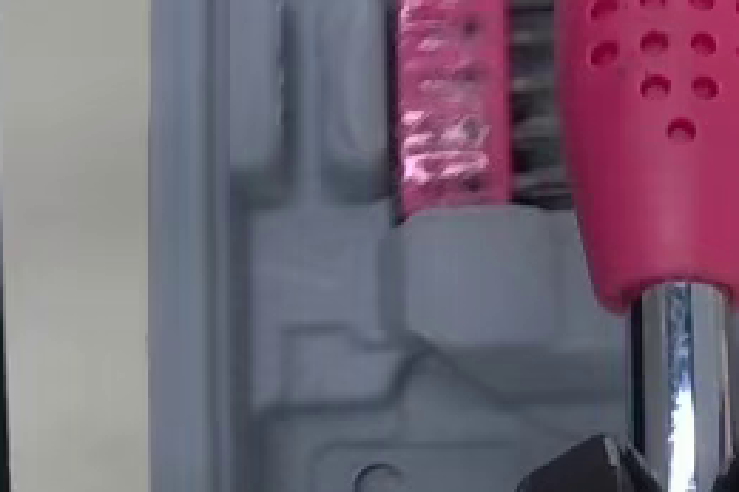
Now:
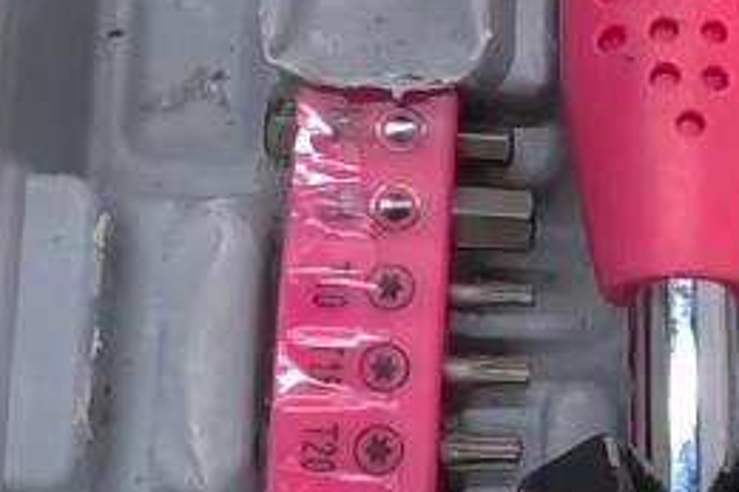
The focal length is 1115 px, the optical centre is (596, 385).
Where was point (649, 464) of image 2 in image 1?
on the gripper
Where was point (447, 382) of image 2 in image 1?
[513, 93]
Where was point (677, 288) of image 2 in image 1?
moved
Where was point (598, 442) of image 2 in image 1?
on the gripper
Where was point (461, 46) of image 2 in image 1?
out of view
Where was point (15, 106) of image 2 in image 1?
out of view
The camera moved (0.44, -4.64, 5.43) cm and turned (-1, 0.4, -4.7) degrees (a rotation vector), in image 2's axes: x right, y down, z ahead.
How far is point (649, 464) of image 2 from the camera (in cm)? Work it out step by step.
Same point in image 1: it moves with the camera, so can't triangulate
Estimated depth ≈ 9.9 cm
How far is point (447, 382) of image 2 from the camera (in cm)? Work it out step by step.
Same point in image 1: (513, 93)
Lens distortion: small
With the camera's turn undone = (513, 93) rotated by (1, -0.4, 4.7) degrees = (530, 66)
Disparity in y = 66 - 382 = -316 px
Pixels from centre = 66 - 385 = -319 px
Depth = (focal length * move down - pixels from centre * move ahead) / disparity = (1115 * (-4.64) - (-319) * 5.43) / (-316) = (-5173.6 - (-1732.17)) / (-316) = -3441.43 / (-316) = 10.9 cm
